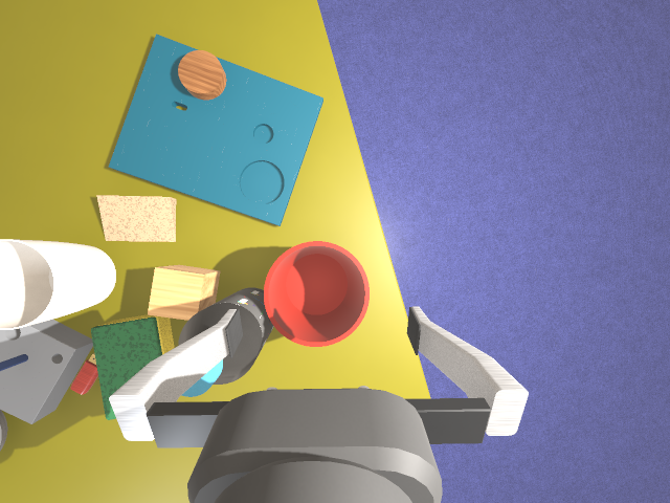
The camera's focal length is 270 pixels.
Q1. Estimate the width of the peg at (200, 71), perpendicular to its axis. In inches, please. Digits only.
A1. 1.9

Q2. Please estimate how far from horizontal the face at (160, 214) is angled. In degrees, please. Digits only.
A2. 15

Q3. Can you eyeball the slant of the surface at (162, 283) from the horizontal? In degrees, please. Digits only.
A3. 0

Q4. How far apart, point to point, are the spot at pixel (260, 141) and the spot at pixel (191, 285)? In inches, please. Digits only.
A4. 7.1

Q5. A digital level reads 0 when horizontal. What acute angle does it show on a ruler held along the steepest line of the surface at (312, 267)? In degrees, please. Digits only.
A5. 0

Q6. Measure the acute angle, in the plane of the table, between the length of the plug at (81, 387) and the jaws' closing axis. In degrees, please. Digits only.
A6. 59

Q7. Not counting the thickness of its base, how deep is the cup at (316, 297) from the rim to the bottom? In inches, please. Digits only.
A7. 2.8

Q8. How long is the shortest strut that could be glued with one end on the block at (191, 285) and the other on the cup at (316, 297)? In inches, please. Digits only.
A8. 2.7

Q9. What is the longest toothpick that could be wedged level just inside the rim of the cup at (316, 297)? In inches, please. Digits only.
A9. 3.5

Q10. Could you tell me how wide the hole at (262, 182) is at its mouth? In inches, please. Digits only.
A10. 2.0

